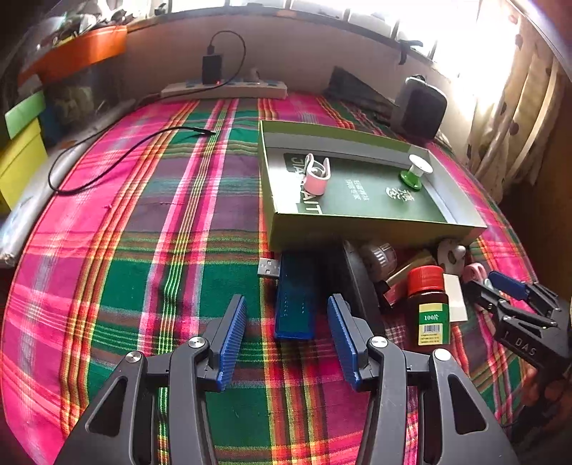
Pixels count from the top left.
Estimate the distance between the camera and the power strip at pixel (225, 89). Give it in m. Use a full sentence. The distance from the camera to the power strip at pixel (225, 89) is 0.343 m.
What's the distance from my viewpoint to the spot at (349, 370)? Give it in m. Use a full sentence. By my estimate, the spot at (349, 370) is 0.072 m from the camera.
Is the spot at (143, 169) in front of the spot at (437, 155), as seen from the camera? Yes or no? Yes
